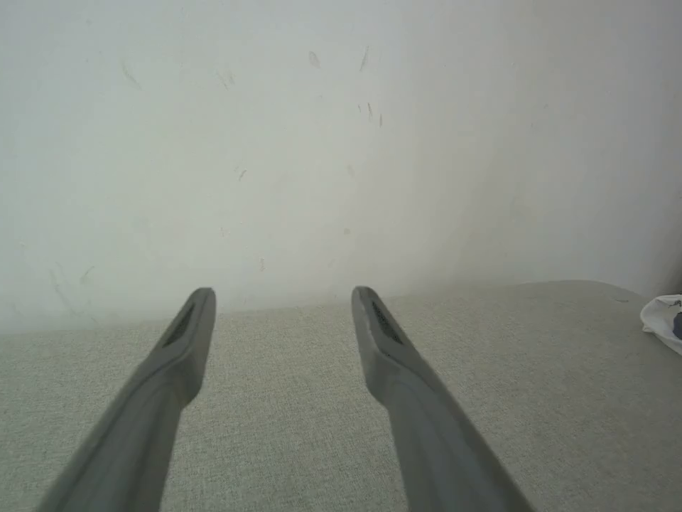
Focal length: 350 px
<question>How far back from the lens is the spot at (304,246)?</question>
<answer>49.4 centimetres.</answer>
<question>What's farther from the viewpoint: the spot at (236,343) or the spot at (354,69)?</question>
<answer>The spot at (354,69).</answer>
<question>The spot at (477,29) — depth?</question>
<answer>44.5 centimetres.</answer>
<question>which is nearer, the spot at (569,121) or the spot at (160,224)</question>
<answer>The spot at (160,224).</answer>
<question>Give the 3D distance separating the spot at (477,29) and the spot at (569,121).</question>
<answer>24.4 centimetres.</answer>
<question>Where along the depth axis is the spot at (83,241), counting from the camera?</question>
<answer>37.3 centimetres.</answer>
<question>So how far is the spot at (304,246) from the spot at (354,69)?</question>
<answer>23.4 centimetres.</answer>
